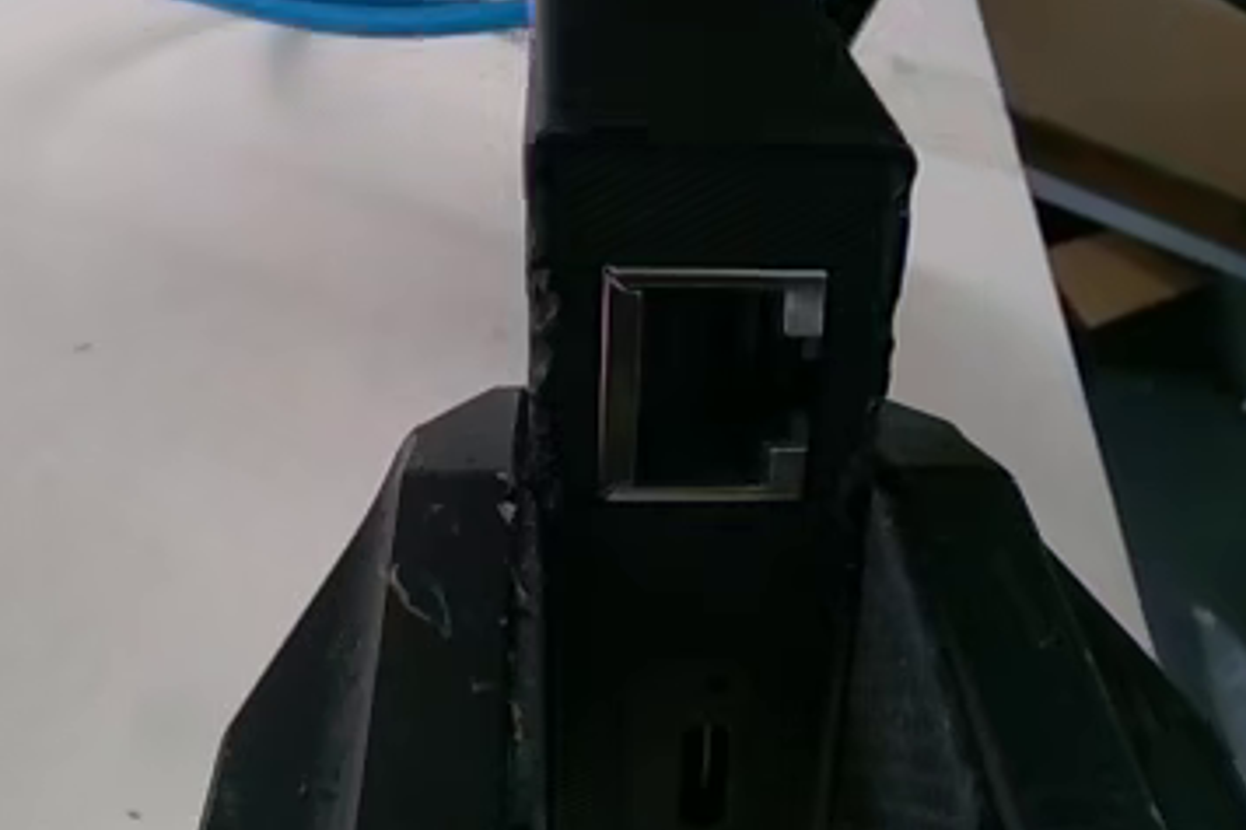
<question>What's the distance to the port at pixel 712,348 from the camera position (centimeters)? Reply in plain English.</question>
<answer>In camera coordinates, the port at pixel 712,348 has a depth of 7.6 cm.</answer>
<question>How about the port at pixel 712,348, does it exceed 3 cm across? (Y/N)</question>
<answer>N</answer>
